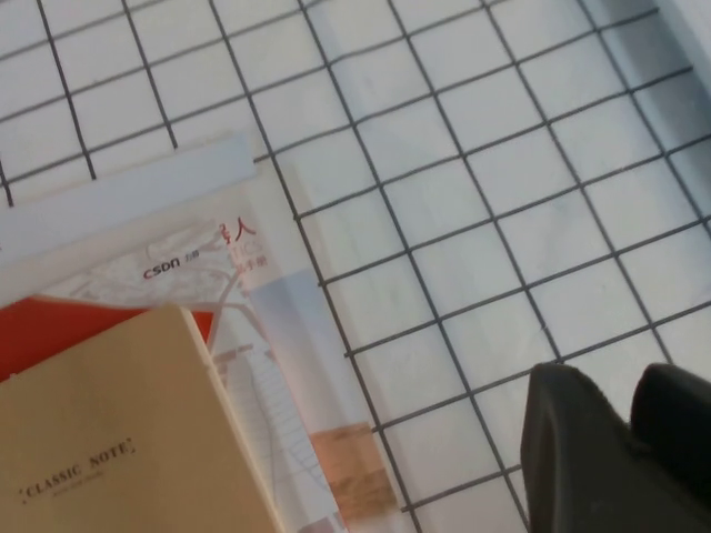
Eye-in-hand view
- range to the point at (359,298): 34 cm
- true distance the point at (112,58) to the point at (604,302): 30 cm
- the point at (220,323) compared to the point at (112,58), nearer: the point at (220,323)
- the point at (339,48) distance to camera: 38 cm
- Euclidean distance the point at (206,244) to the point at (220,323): 4 cm
